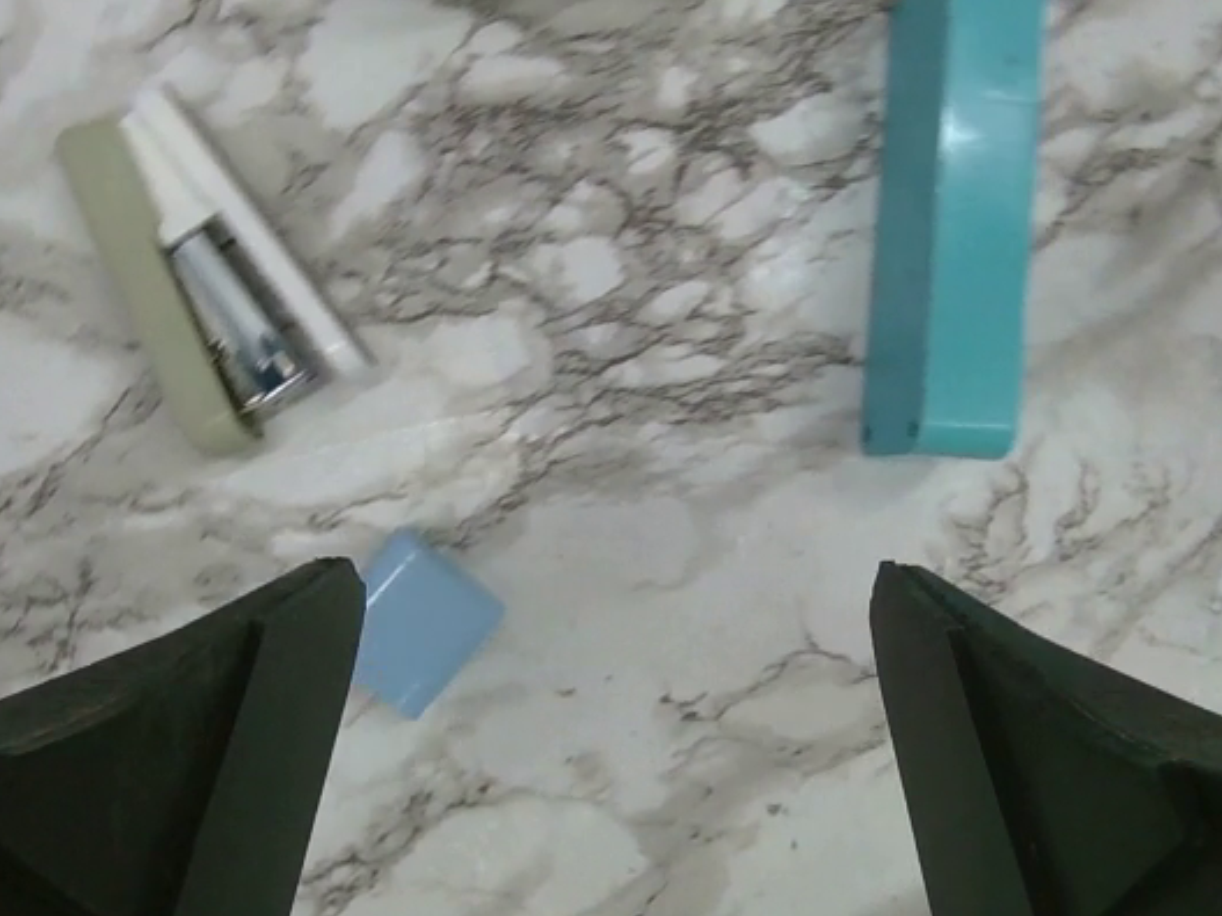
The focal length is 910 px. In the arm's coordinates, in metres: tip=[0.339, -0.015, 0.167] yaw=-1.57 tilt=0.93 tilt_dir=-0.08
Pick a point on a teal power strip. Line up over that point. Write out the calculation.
Teal power strip: at (954, 235)
Spot straight below the gripper: (583, 555)
Error right in the picture ≈ 0.106 m
Error up in the picture ≈ 0.095 m
Picture right, in the arm's axes = (cos(yaw), sin(yaw)) = (cos(-1.57), sin(-1.57)) = (0.001, -1.000)
Picture up, in the arm's axes = (-sin(yaw), cos(yaw)) = (1.000, 0.001)
Move = error right × picture right + error up × picture up = 0.106 × (0.001, -1.000) + 0.095 × (1.000, 0.001) = (0.095, -0.106) m
Target = tip + move = (0.339, -0.015) + (0.095, -0.106) = (0.434, -0.121) m
Length of the move = √(0.095² + (-0.106)²) = 0.142 m
Lined up to begin with (within 0.02 m)? 0.142 ≥ 0.02, so no
